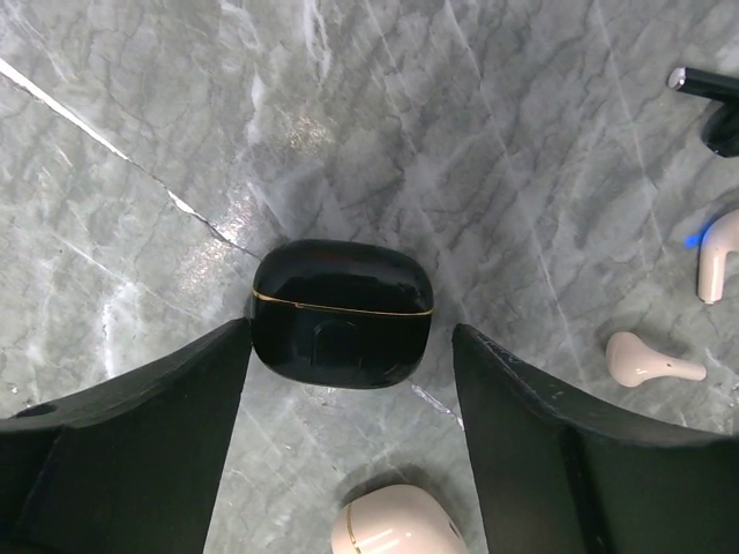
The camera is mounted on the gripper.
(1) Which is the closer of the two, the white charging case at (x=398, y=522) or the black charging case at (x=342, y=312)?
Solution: black charging case
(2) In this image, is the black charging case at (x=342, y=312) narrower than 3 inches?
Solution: yes
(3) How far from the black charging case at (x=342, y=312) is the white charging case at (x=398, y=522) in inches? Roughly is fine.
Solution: 3
